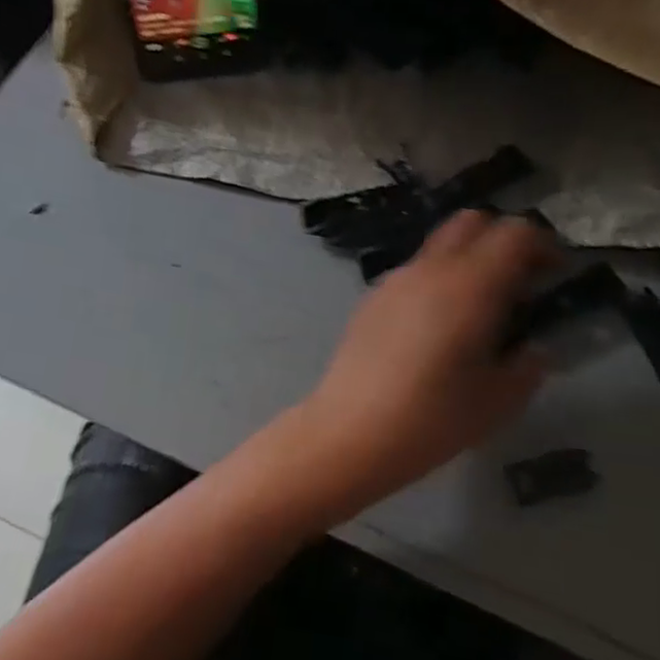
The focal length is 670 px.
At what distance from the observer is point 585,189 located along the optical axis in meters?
0.38

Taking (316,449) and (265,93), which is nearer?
(316,449)

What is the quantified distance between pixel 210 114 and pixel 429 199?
14.6cm

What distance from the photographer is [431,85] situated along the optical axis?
412 mm

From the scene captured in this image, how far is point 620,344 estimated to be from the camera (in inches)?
14.31

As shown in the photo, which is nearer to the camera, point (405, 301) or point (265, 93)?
point (405, 301)

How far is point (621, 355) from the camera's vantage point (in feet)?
1.19

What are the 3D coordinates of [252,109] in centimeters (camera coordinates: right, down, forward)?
(-4.8, -13.8, 40.8)

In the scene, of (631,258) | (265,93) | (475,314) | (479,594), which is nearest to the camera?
(475,314)

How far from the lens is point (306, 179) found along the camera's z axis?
1.282 feet

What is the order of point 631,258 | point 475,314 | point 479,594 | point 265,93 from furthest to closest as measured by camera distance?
point 265,93, point 631,258, point 479,594, point 475,314

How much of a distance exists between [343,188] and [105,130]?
0.487 ft

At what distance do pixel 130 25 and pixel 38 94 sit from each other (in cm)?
6.9

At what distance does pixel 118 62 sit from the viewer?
0.39m

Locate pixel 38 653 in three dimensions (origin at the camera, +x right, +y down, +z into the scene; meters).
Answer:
(-0.099, 0.109, 0.237)

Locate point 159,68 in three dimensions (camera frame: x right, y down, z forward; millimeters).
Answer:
(-106, -163, 401)

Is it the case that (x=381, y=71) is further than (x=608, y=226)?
Yes

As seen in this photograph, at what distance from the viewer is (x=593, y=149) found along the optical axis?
0.39m

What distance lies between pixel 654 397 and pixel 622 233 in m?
0.09

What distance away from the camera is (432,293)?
0.27 meters

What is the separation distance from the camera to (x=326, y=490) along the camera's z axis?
10.33 inches

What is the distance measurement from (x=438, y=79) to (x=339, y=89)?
62 mm

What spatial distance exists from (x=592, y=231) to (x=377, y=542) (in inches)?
7.90
